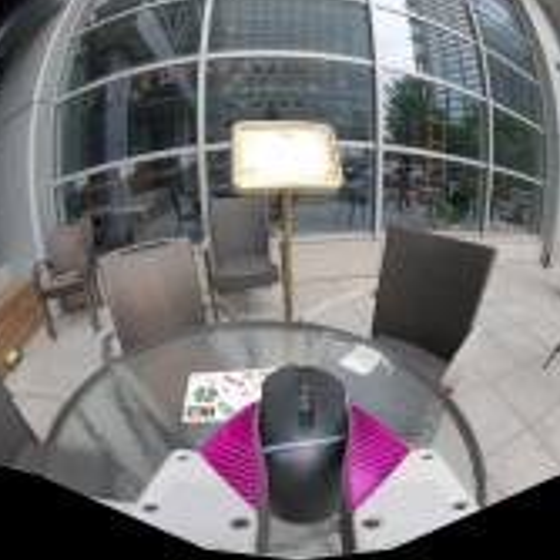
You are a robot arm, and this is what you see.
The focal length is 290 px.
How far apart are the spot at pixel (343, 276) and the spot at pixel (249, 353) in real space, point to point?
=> 8.6 feet or so.
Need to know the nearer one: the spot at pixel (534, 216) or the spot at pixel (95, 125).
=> The spot at pixel (95, 125), I think.
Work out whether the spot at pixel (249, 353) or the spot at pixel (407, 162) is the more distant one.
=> Probably the spot at pixel (407, 162).
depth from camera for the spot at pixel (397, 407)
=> 1.8 feet.
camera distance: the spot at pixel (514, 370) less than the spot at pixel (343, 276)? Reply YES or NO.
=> YES.
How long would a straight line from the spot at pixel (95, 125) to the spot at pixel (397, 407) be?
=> My estimate is 11.3 feet.
